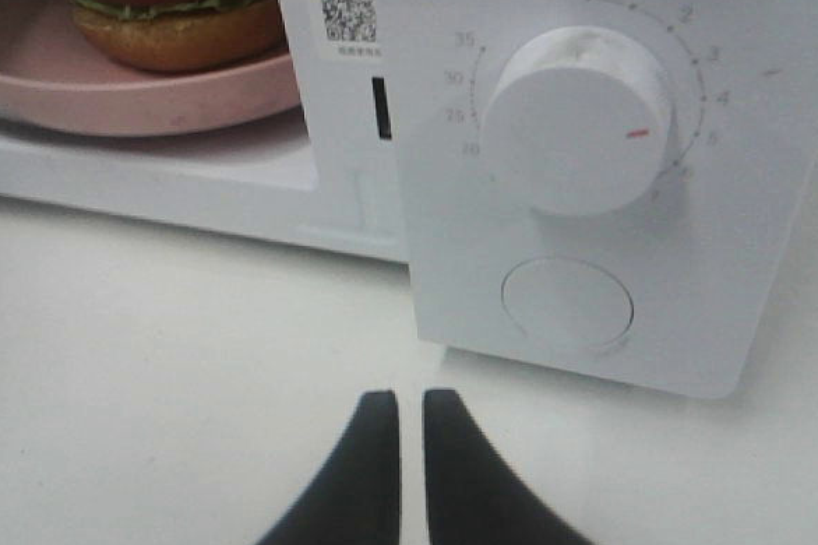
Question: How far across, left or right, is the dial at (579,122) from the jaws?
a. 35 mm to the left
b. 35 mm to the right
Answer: b. 35 mm to the right

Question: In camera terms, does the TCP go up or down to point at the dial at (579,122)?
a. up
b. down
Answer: a. up

